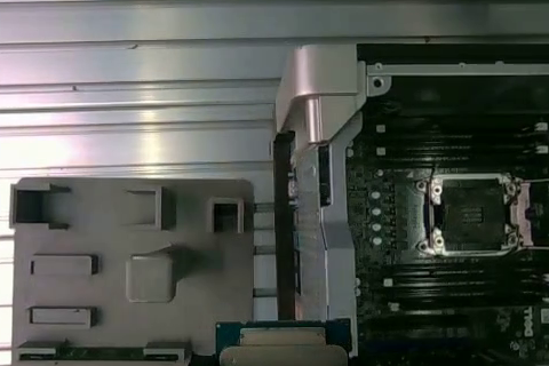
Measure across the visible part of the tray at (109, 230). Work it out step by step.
Physical size ≈ 22.2 cm
Opposite edges: (13, 292), (256, 292)
Size in pixels = 256 - 13 = 243 px
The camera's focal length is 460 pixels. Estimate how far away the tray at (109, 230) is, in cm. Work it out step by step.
Distance = focal length × physical size / size in pixels = 460 × 22.2 / 243 = 42.0 cm
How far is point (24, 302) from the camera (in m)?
0.408
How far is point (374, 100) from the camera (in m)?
0.273
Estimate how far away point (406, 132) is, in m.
0.414
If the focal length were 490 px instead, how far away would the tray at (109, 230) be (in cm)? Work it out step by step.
Distance = focal length × physical size / size in pixels = 490 × 22.2 / 243 = 44.8 cm
